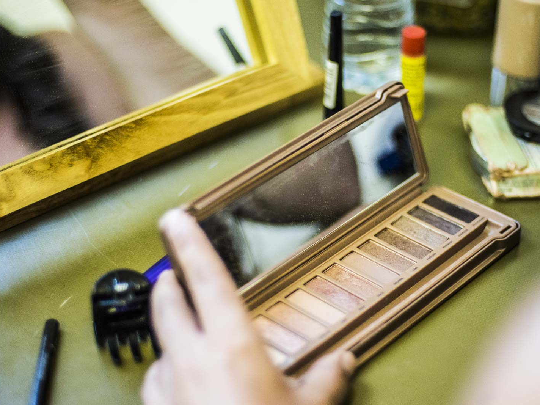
The black marker pen at <334, 67> is at a depth of 0.54 m.
The distance separating the lip balm tube at <413, 66> and the black hair claw clip at <123, 313> is roughly 0.25 m.
The picture puts the lip balm tube at <413, 66> at a depth of 0.57 m.
In real life, the lip balm tube at <413, 66> is about 0.06 m long.
Edge to edge, the black marker pen at <334, 67> spans 0.01 m.
